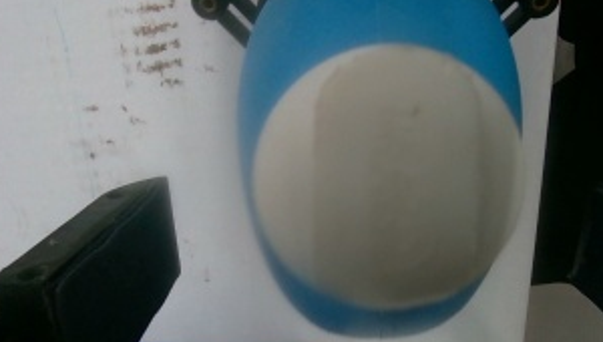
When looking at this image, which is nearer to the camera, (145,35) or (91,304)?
(91,304)

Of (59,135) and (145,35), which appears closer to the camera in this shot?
(145,35)

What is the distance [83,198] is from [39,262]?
0.896 feet

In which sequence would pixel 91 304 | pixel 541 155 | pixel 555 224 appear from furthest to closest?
pixel 555 224 → pixel 541 155 → pixel 91 304

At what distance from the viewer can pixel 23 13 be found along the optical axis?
0.289m

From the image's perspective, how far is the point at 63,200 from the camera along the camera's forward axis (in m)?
0.317

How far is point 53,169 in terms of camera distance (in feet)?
1.025

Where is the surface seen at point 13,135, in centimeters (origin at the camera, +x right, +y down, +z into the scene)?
(-19.6, -2.4, 31.1)

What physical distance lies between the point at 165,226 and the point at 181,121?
207 millimetres

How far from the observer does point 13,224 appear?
1.079ft

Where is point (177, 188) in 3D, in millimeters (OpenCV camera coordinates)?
(-82, 12, 300)

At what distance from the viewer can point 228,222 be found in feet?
0.982

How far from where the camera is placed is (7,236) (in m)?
0.332

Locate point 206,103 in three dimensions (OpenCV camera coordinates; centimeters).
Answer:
(-6.0, -4.2, 28.3)

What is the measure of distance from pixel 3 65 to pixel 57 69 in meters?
0.038

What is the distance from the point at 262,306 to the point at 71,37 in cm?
21.7

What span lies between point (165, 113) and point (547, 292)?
96.6cm

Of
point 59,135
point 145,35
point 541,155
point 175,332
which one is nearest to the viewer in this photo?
point 541,155

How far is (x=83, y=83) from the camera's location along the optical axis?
294 millimetres

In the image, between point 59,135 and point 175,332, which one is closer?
point 59,135

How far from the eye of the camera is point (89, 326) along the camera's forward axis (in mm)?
68

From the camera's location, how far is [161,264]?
0.090 meters
